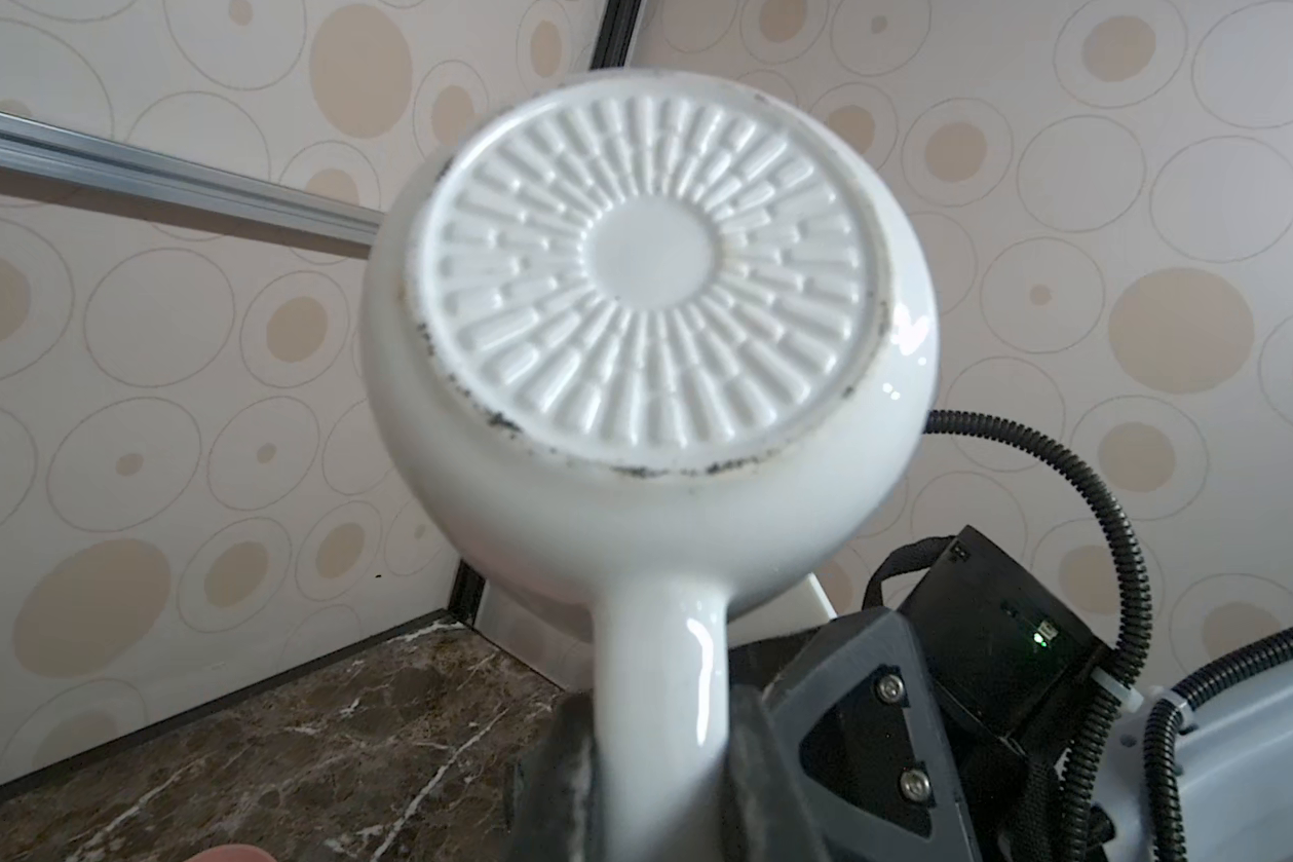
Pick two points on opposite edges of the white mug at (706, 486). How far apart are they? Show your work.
Actual span ≈ 6.3 cm
Edges: (491, 580), (934, 388)
Span in the image = √((934 - 491)² + (580 - 388)²) = 483 px
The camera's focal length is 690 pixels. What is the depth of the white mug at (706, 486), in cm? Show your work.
Depth = focal length · actual span / span in the image = 690 · 6.3 / 483 = 9.0 cm
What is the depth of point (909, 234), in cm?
10.0
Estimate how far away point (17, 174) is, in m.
0.43
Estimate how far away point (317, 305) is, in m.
0.63
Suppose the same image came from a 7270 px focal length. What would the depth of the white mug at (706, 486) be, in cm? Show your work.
Depth = focal length · actual span / span in the image = 7270 · 6.3 / 483 = 94.8 cm
